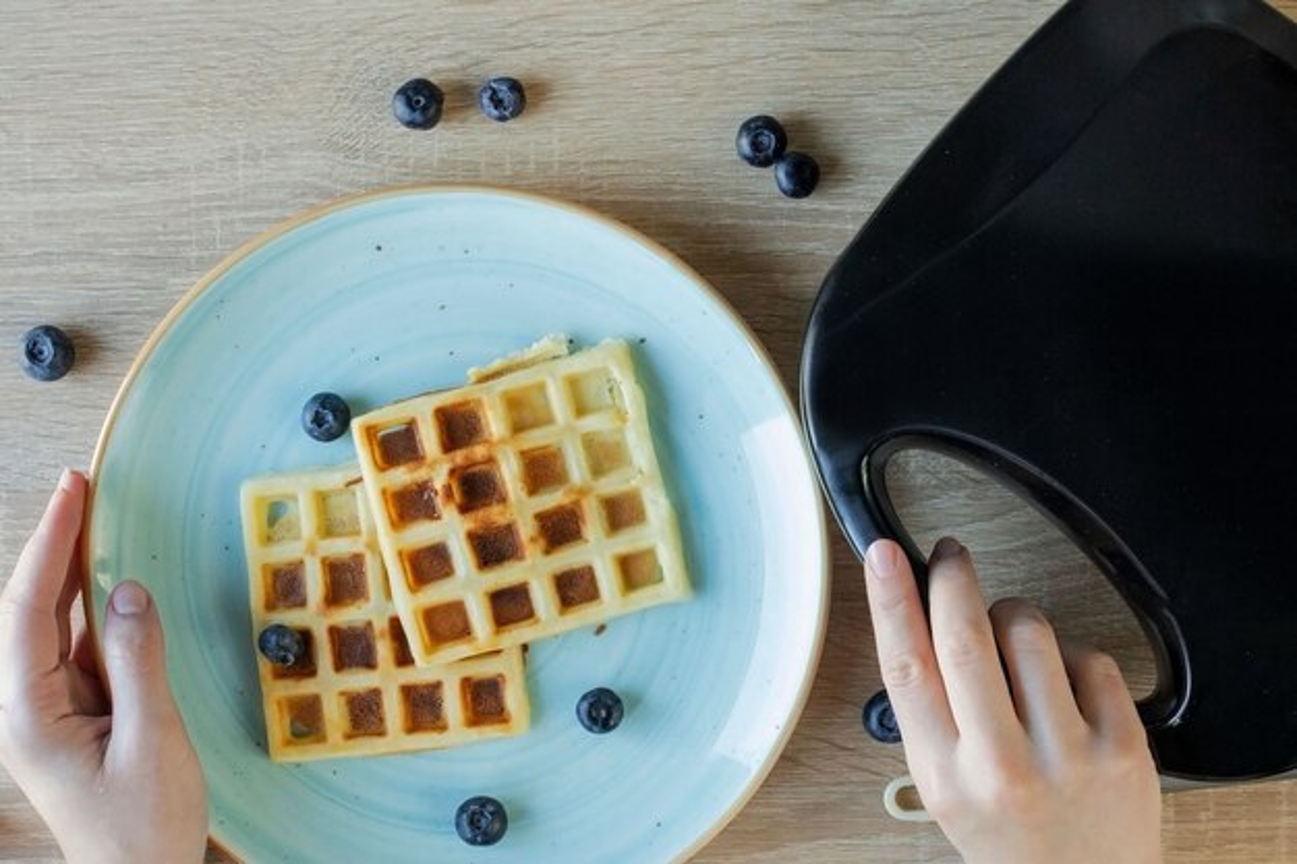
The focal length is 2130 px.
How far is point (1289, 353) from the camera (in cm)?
73.0
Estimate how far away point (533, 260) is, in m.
0.78
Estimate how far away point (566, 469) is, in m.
0.78
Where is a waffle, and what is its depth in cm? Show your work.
Position in the image: (523, 504)
Edges: (390, 570), (647, 438)
Apparent span = √((647 − 390)² + (570 − 438)²) = 289 px
Real span ≈ 10.5 cm
Depth = focal length × real span / apparent span = 2130 × 10.5 / 289 = 77.4 cm
